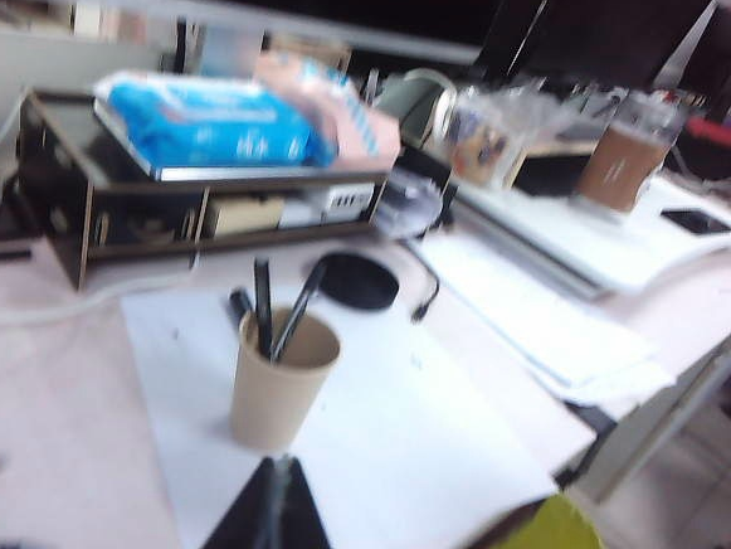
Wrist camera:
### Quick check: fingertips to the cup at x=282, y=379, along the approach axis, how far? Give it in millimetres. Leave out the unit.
223

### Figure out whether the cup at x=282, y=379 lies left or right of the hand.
left

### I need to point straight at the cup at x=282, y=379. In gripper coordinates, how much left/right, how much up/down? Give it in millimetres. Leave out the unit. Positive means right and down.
(-30, 180)

